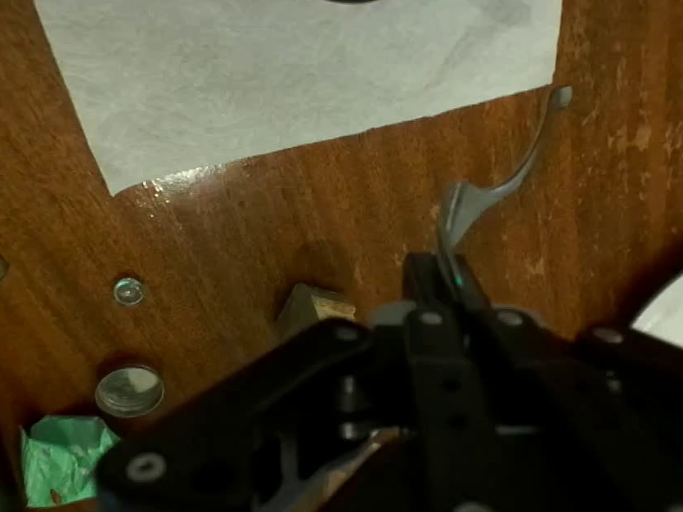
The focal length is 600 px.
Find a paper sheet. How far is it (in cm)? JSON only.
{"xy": [225, 69], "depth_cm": 32.4}
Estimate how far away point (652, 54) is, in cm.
39.0
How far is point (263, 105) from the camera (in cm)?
33.9
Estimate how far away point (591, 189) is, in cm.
43.1
